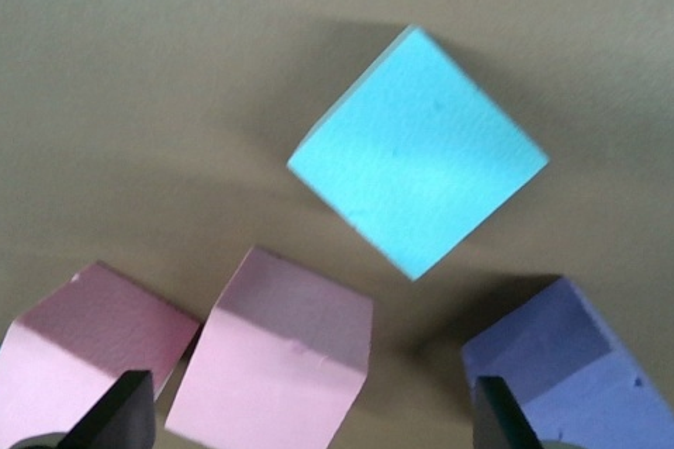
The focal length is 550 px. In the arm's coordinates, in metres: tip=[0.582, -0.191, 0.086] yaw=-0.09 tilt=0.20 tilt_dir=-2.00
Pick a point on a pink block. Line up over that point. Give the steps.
Pink block: at (275, 377)
Spot straight below the gripper: (340, 275)
Offset right in the image ~ -0.020 m
Offset up in the image ~ -0.016 m
Image right, in the arm's axes = (cos(yaw), sin(yaw)) = (cos(-0.09), sin(-0.09)) = (0.996, -0.090)
Image up, in the arm's axes = (-sin(yaw), cos(yaw)) = (0.090, 0.996)
Move = offset right * image right + offset up * image up = -0.020 * (0.996, -0.090) + (-0.016) * (0.090, 0.996) = (-0.021, -0.014) m
Goal = tip + move = (0.582, -0.191) + (-0.021, -0.014) = (0.561, -0.205) m
Distance to move = sqrt((-0.021)**2 + (-0.014)**2) = 0.025 m
Lined up already (within 0.02 m)? 0.025 >= 0.02, so no
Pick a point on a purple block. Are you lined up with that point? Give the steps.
Purple block: at (580, 387)
Spot straight below the gripper: (340, 275)
Offset right in the image ~ 0.093 m
Offset up in the image ~ -0.019 m
Image right, in the arm's axes = (cos(yaw), sin(yaw)) = (cos(-0.09), sin(-0.09)) = (0.996, -0.090)
Image up, in the arm's axes = (-sin(yaw), cos(yaw)) = (0.090, 0.996)
Move = offset right * image right + offset up * image up = 0.093 * (0.996, -0.090) + (-0.019) * (0.090, 0.996) = (0.091, -0.027) m
Goal = tip + move = (0.582, -0.191) + (0.091, -0.027) = (0.673, -0.218) m
Distance to move = sqrt(0.091**2 + (-0.027)**2) = 0.095 m
Lined up (within 0.02 m)? 0.095 >= 0.02, so no
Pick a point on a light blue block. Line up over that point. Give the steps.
Light blue block: at (415, 156)
Spot straight below the gripper: (340, 275)
Offset right in the image ~ 0.031 m
Offset up in the image ~ 0.069 m
Image right, in the arm's axes = (cos(yaw), sin(yaw)) = (cos(-0.09), sin(-0.09)) = (0.996, -0.090)
Image up, in the arm's axes = (-sin(yaw), cos(yaw)) = (0.090, 0.996)
Move = offset right * image right + offset up * image up = 0.031 * (0.996, -0.090) + 0.069 * (0.090, 0.996) = (0.037, 0.066) m
Goal = tip + move = (0.582, -0.191) + (0.037, 0.066) = (0.619, -0.125) m
Distance to move = sqrt(0.037**2 + 0.066**2) = 0.076 m
Lined up already (within 0.02 m)? 0.076 >= 0.02, so no
